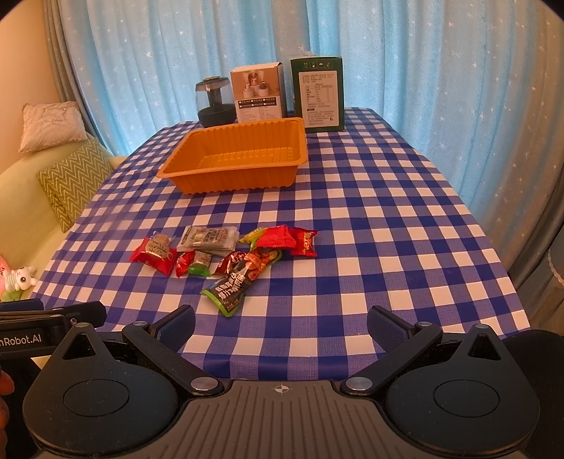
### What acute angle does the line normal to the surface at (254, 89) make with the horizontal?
2 degrees

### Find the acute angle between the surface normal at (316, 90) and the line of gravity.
89 degrees

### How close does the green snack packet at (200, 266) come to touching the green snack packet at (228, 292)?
3.5cm

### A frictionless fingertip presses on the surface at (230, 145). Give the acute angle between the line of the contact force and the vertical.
79 degrees

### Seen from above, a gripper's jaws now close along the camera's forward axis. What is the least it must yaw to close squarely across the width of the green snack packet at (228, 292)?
49 degrees

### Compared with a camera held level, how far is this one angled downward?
41 degrees

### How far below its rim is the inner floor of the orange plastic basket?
6.5cm

